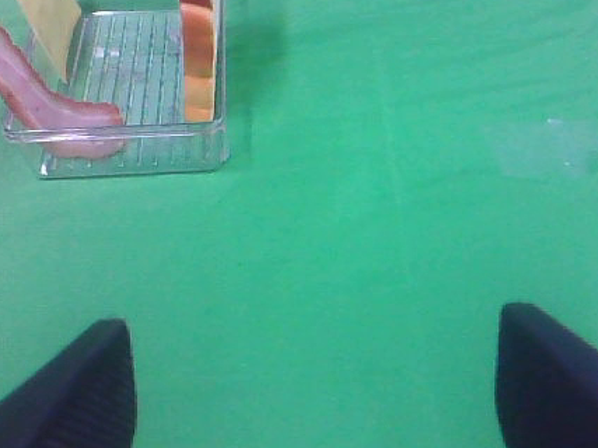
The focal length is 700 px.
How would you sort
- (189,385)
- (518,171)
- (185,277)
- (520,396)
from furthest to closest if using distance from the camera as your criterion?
(518,171)
(185,277)
(189,385)
(520,396)

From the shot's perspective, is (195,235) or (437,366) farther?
(195,235)

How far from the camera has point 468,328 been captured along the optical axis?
392mm

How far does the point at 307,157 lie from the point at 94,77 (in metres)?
0.174

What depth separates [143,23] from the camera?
1.798 ft

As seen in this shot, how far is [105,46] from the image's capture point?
0.531 meters

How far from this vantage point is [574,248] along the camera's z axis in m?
0.423

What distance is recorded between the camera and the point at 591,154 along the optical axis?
0.467 metres

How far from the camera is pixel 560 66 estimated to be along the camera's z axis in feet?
1.706

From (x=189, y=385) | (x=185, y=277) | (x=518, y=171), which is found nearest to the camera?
(x=189, y=385)

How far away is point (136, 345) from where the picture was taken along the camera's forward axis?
38.6 centimetres

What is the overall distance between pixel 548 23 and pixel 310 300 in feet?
1.039

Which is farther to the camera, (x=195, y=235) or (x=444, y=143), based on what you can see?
(x=444, y=143)

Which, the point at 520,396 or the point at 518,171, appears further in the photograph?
the point at 518,171

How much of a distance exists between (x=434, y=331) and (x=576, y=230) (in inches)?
4.61

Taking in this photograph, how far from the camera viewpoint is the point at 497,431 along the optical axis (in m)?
0.357

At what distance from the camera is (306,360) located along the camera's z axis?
1.247ft

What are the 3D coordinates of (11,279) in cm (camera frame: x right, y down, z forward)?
(-16.5, 3.1, 41.0)

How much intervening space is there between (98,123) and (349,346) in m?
0.218

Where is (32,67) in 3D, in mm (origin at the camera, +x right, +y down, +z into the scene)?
(-173, -102, 454)

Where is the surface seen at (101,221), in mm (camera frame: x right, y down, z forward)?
(-122, -2, 434)

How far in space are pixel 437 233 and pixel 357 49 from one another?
177 millimetres

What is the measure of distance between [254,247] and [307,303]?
0.050 meters
